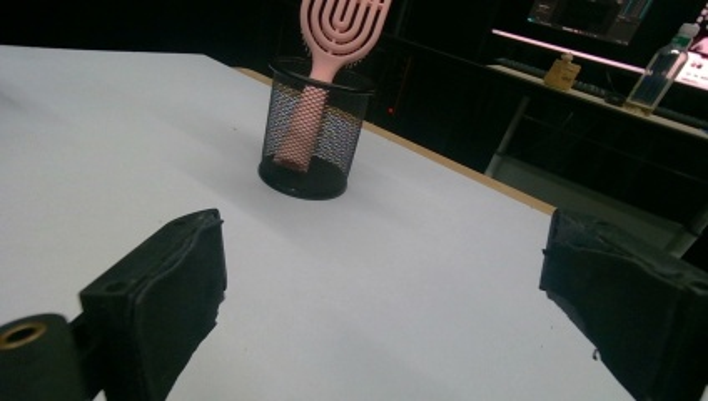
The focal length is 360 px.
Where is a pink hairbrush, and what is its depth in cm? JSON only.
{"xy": [339, 22], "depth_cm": 31.9}
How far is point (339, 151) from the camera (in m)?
0.30
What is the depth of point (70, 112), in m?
0.34
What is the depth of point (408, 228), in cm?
31.2
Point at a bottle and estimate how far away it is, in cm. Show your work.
Location: (670, 59)
Endpoints: (651, 59), (674, 75)
Size in pixels = √((674 − 651)² + (75 − 59)²) = 28 px
Actual size ≈ 7.6 cm
Depth = focal length × actual size / size in pixels = 360 × 7.6 / 28 = 97.7 cm
